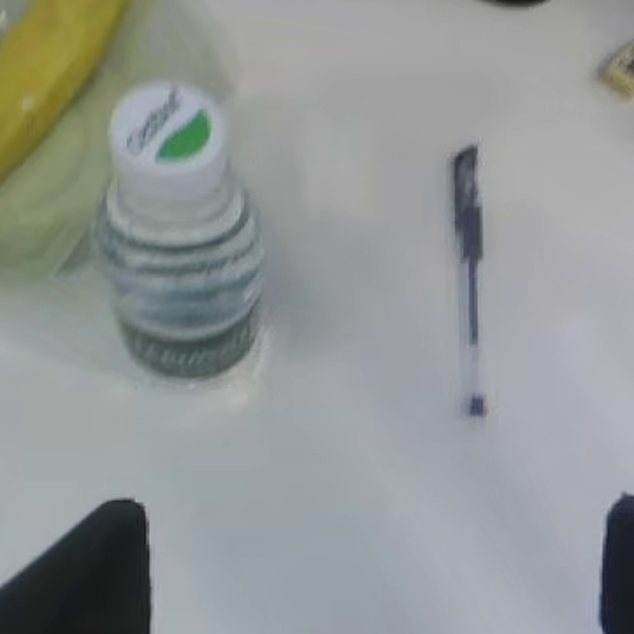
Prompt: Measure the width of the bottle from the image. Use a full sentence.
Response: Measured across, the bottle comes to 5.3 centimeters.

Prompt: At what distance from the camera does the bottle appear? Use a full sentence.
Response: The z-distance from the camera to the bottle is 27.3 centimeters.

